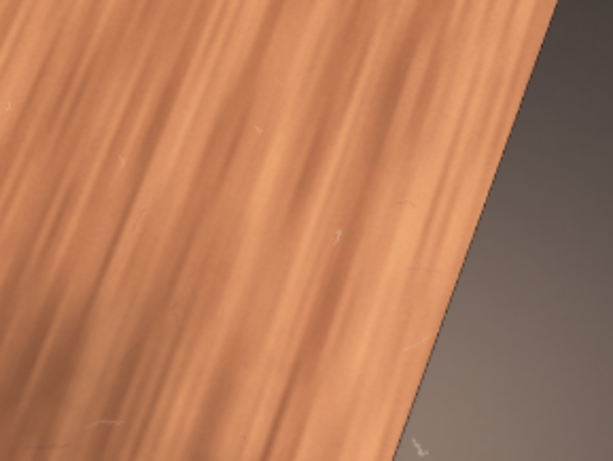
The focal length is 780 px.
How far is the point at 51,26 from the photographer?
166 mm

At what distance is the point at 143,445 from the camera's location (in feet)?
0.478

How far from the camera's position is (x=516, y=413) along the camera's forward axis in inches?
5.92

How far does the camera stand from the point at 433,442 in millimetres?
148

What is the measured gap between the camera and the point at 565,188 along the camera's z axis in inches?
6.39

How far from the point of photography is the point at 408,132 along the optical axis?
0.541 feet

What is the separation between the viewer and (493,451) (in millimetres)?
148

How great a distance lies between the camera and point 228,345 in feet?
0.497
